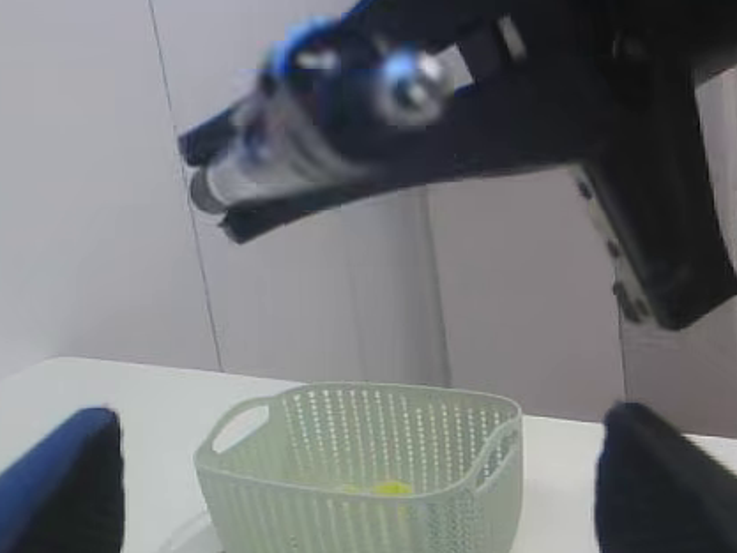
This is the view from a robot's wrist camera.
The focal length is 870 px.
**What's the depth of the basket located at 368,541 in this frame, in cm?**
52 cm

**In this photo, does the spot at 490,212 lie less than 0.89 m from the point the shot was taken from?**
no

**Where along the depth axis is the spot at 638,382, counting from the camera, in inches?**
72 in

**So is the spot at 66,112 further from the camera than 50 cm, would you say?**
yes

